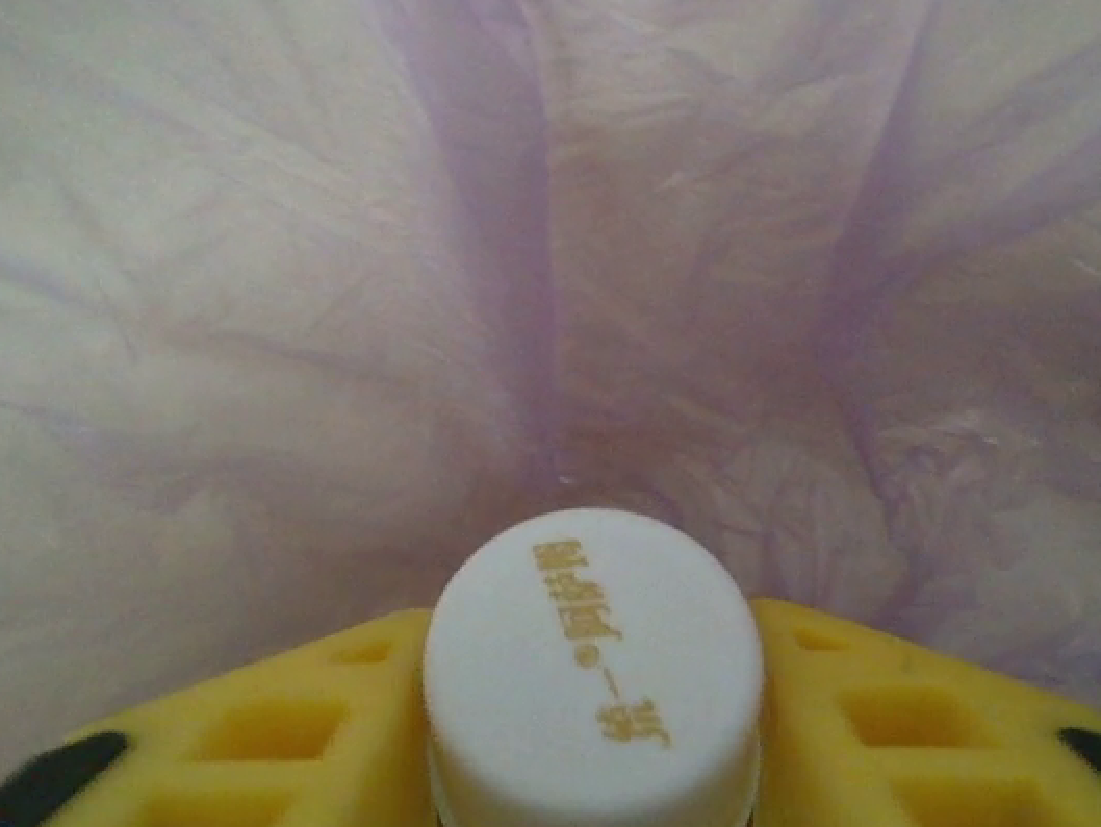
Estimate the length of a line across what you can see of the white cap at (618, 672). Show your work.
Real size: about 2.9 cm
Edges: (423, 672), (762, 672)
Size in pixels = 762 - 423 = 339 px
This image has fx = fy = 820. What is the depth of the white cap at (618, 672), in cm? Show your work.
Depth = focal length * real size / size in pixels = 820 * 2.9 / 339 = 7.0 cm
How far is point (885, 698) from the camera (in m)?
0.070
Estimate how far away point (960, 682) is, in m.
0.070
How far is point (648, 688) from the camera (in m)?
0.066
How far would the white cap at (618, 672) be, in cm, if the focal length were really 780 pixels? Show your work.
Depth = focal length * real size / size in pixels = 780 * 2.9 / 339 = 6.7 cm
